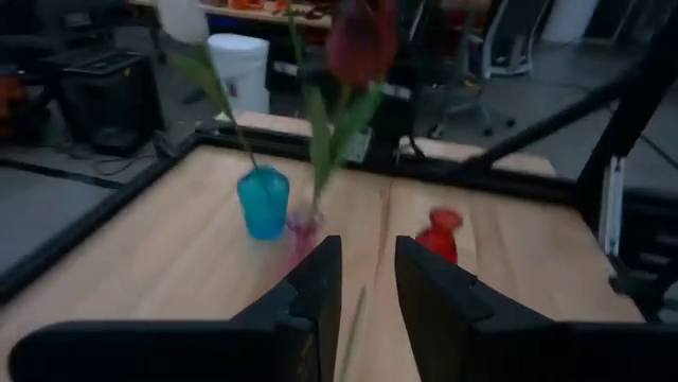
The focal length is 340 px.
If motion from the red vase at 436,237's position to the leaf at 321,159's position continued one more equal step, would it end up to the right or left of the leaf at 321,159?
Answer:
Left
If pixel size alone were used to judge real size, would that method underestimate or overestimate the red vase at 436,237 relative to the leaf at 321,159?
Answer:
Underestimate
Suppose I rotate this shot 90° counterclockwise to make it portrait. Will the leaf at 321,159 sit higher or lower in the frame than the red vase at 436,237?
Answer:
Lower
